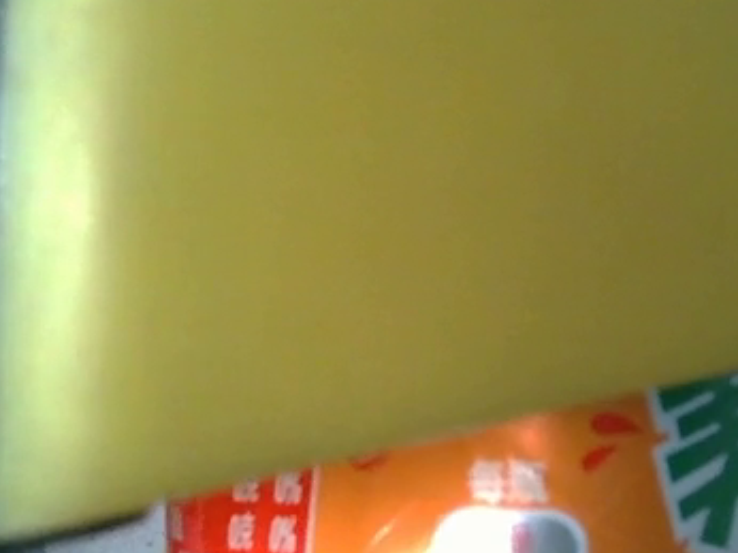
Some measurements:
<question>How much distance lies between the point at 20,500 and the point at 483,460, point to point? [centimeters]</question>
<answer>About 2.6 cm.</answer>
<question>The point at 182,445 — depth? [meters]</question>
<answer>About 0.031 m.</answer>
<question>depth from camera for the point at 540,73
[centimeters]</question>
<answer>About 3.2 cm.</answer>
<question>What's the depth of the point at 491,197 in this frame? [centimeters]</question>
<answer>About 3.2 cm.</answer>
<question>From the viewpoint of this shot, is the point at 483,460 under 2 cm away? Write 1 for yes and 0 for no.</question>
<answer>0</answer>
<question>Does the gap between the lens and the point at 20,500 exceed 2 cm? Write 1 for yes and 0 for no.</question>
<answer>1</answer>
